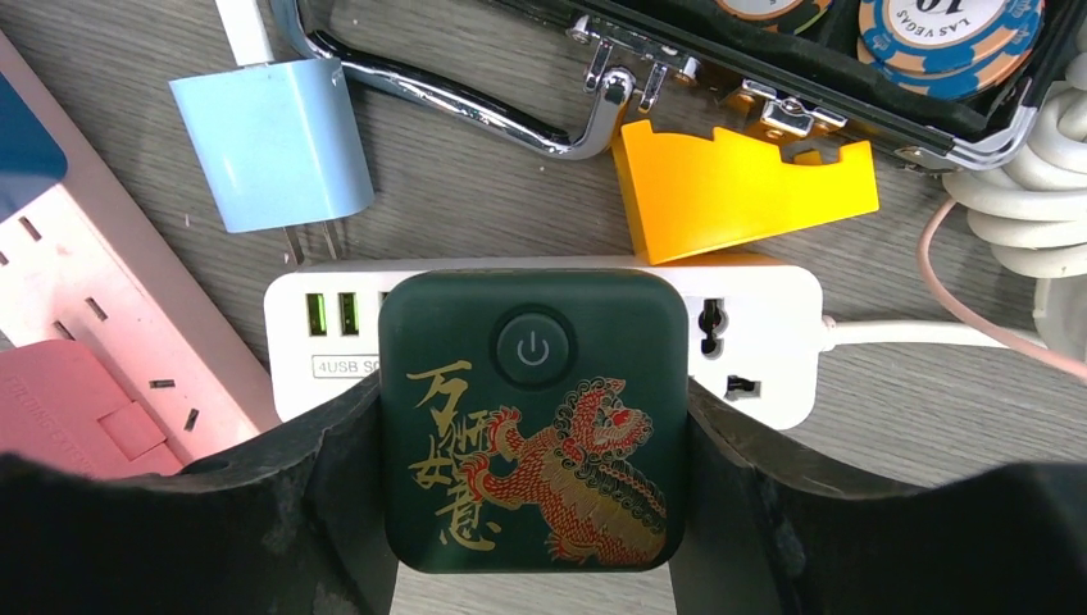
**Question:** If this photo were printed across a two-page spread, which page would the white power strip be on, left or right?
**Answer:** right

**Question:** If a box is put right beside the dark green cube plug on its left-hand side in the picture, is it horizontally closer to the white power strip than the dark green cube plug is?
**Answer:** no

